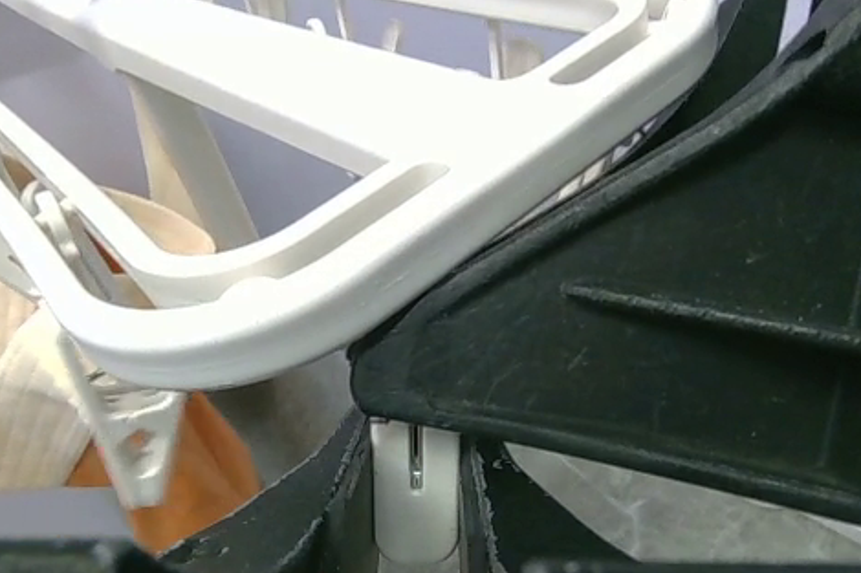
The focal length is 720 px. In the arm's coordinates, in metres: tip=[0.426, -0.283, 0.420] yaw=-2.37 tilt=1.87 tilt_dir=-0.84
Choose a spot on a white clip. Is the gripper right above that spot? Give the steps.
White clip: at (416, 458)
Going straight down, the gripper lands at: (425, 419)
Gap right in the picture ~ 0.003 m
Gap up in the picture ~ -0.029 m
Picture right, in the arm's axes = (cos(yaw), sin(yaw)) = (cos(-2.37), sin(-2.37)) = (-0.717, -0.697)
Picture up, in the arm's axes = (-sin(yaw), cos(yaw)) = (0.697, -0.717)
Move = gap right * picture right + gap up * picture up = 0.003 * (-0.717, -0.697) + (-0.029) * (0.697, -0.717) = (-0.022, 0.019) m
Target = tip + move = (0.426, -0.283) + (-0.022, 0.019) = (0.404, -0.264) m
Length of the move = sqrt((-0.022)**2 + 0.019**2) = 0.029 m
Lined up (within 0.02 m)? 0.029 >= 0.02, so no
